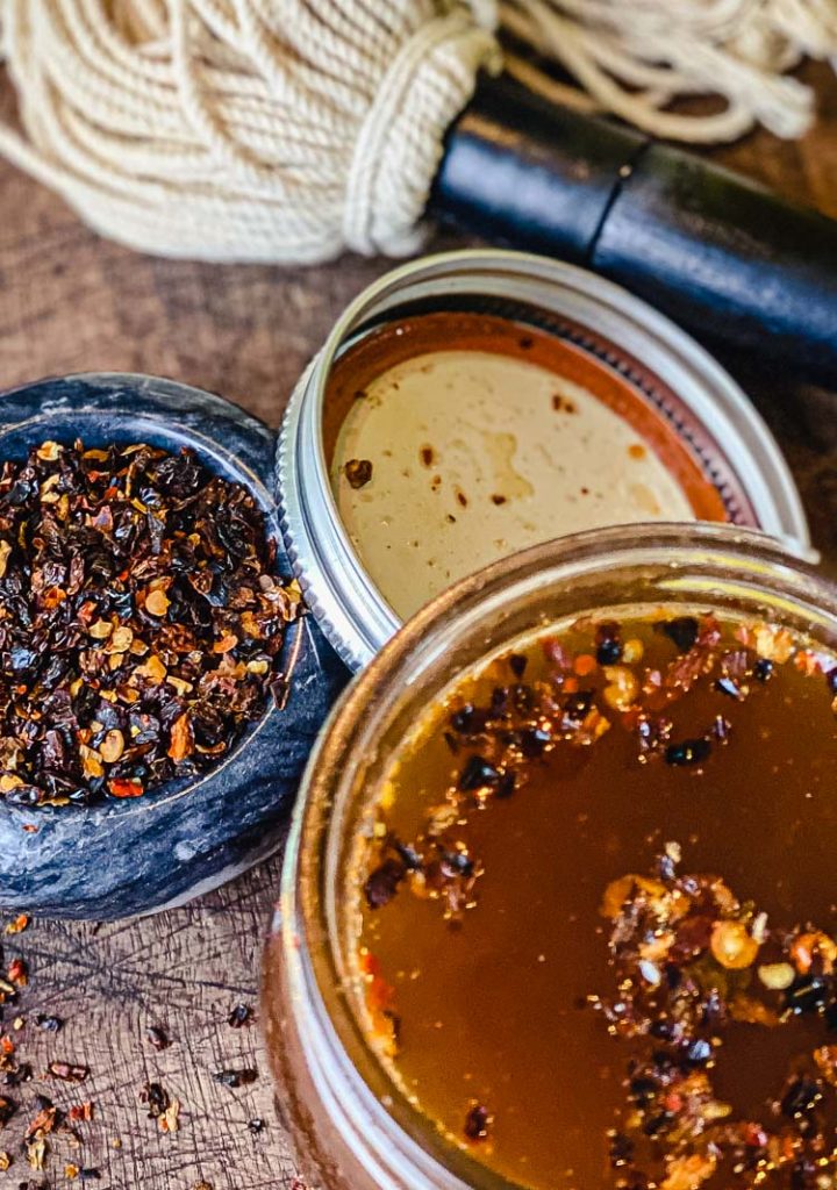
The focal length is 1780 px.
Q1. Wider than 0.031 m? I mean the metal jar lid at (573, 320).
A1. Yes.

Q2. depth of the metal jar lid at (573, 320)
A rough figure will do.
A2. It's about 0.26 m away.

